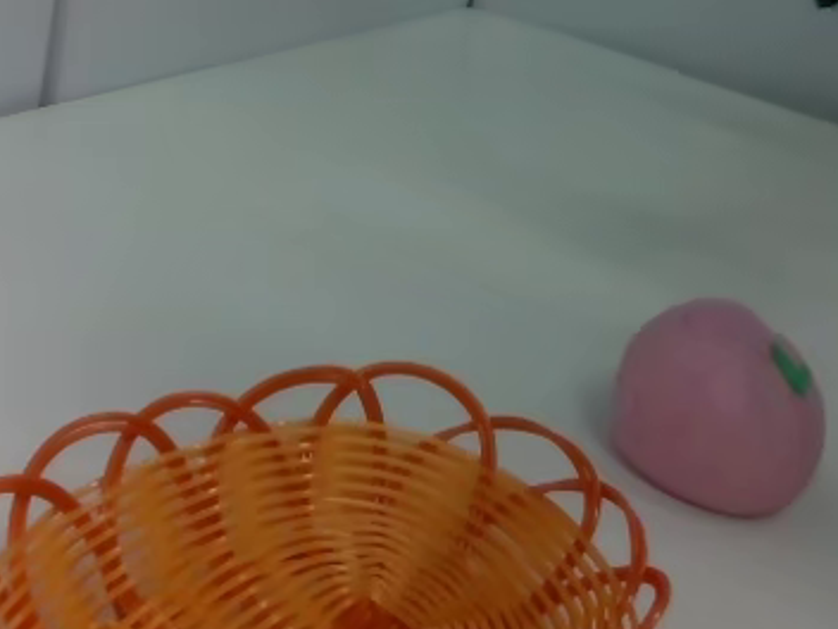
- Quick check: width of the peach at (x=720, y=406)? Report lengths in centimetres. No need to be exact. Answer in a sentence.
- It measures about 6 centimetres.
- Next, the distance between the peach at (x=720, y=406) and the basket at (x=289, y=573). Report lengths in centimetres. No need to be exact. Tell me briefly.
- Approximately 14 centimetres.
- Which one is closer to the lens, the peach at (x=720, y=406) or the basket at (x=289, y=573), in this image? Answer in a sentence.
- The basket is closer.
